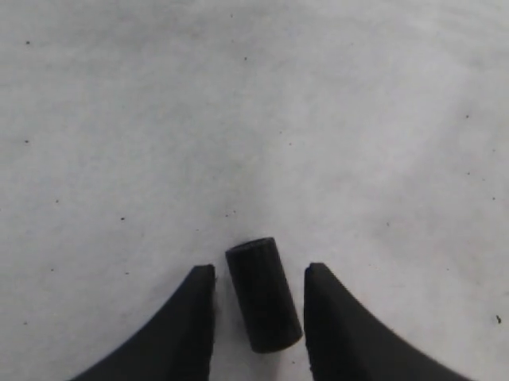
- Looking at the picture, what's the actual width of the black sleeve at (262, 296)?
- 1.7 cm.
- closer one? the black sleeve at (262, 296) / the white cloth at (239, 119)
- The black sleeve.
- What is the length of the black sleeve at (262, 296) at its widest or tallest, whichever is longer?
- 3.4 cm.
